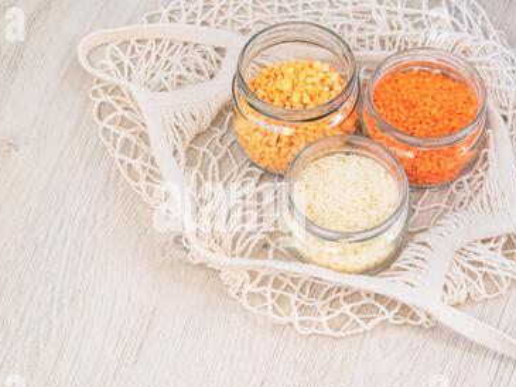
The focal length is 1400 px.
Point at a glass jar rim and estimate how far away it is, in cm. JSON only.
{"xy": [356, 150], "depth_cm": 94.9}
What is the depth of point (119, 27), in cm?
103.9
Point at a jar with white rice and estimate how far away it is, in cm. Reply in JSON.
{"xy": [345, 205], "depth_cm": 92.6}
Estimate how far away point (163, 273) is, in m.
0.96
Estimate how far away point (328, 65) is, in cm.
99.6
